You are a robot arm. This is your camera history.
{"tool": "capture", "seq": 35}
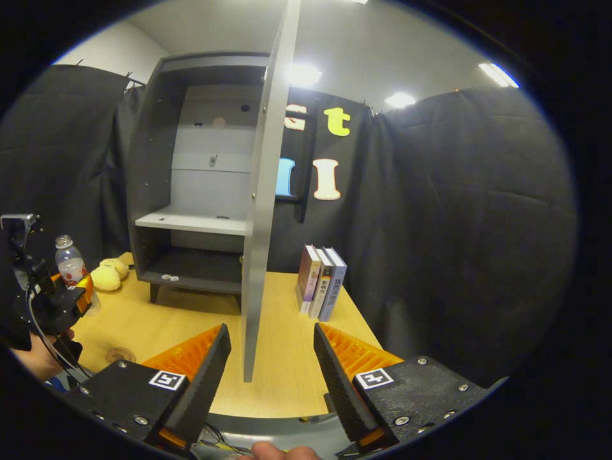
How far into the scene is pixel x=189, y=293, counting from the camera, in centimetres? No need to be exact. around 61 cm
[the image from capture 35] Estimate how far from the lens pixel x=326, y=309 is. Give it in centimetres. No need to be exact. around 62 cm
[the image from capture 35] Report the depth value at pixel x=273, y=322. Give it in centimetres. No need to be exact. around 58 cm
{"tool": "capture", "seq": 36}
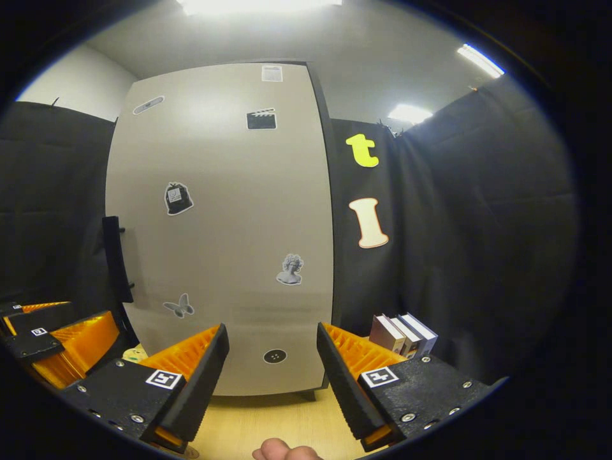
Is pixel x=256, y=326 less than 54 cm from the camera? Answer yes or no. yes
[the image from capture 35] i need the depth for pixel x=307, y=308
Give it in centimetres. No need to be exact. around 65 cm
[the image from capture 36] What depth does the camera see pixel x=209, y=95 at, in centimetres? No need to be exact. around 21 cm
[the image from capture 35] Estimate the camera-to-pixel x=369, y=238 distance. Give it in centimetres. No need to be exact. around 117 cm
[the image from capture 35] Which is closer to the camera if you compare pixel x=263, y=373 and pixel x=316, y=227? pixel x=263, y=373
